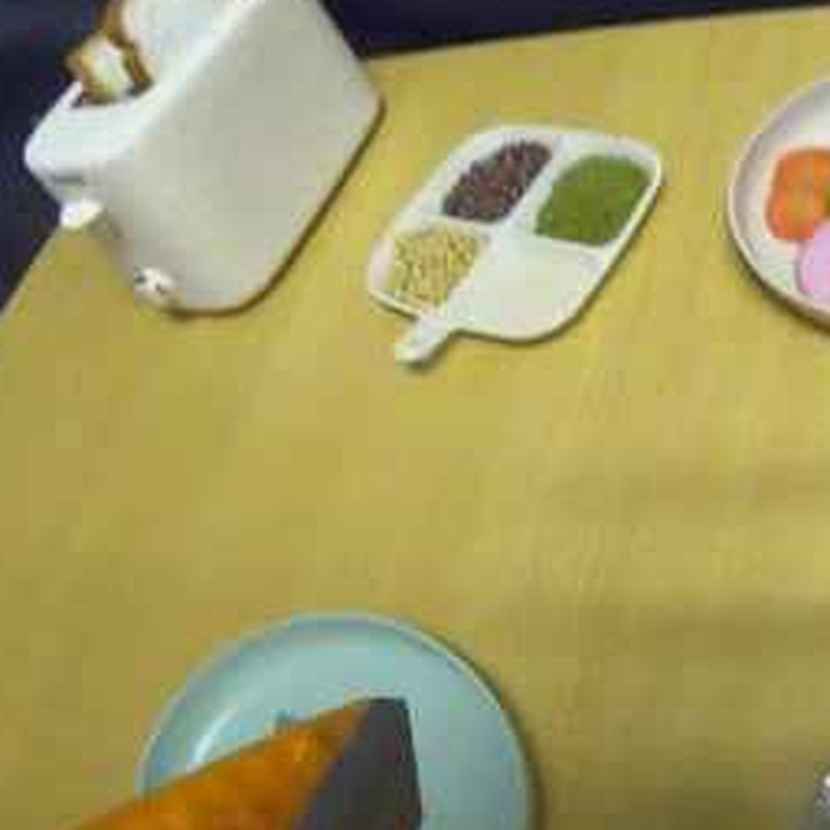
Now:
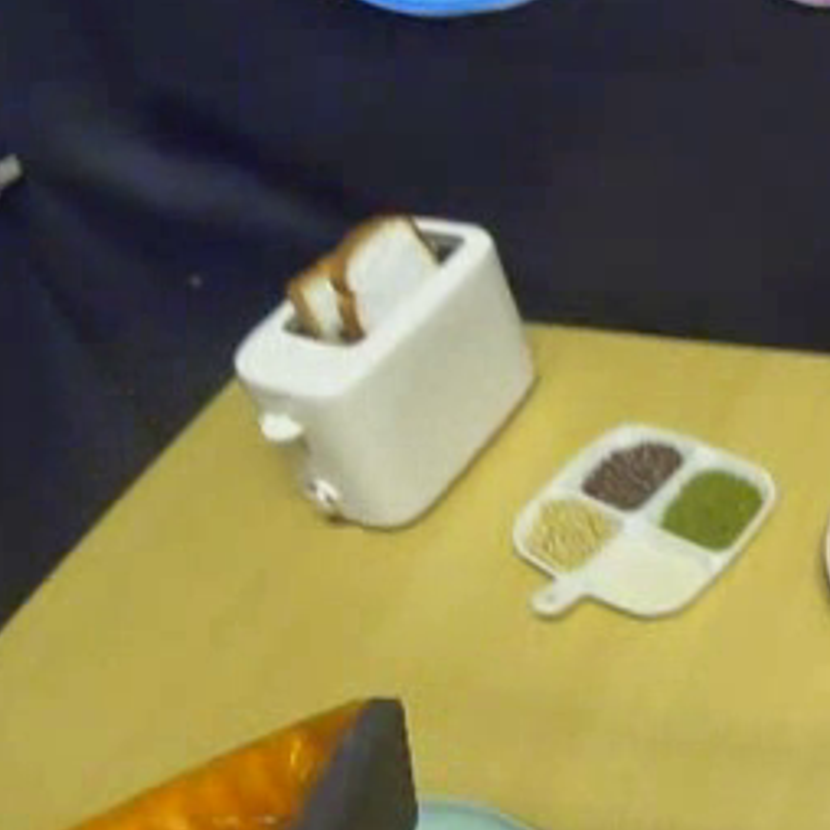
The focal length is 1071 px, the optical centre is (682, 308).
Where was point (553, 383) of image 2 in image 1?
[400, 112]
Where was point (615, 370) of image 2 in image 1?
[467, 82]
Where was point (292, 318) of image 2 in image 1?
[80, 93]
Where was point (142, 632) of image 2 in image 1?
[9, 493]
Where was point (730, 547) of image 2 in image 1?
[618, 238]
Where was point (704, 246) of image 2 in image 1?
out of view
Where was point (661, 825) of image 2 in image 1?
[592, 596]
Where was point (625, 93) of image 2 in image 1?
out of view
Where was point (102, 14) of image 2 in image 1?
out of view
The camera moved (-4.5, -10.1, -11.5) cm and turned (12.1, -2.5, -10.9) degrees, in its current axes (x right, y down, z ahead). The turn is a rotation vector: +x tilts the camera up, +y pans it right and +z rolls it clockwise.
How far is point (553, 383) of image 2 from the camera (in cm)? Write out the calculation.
In image 1: (400, 112)
Lens distortion: too large to triangulate
Depth ≈ 93.1 cm
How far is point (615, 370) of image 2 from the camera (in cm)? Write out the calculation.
In image 1: (467, 82)
Lens distortion: too large to triangulate
Depth ≈ 93.8 cm
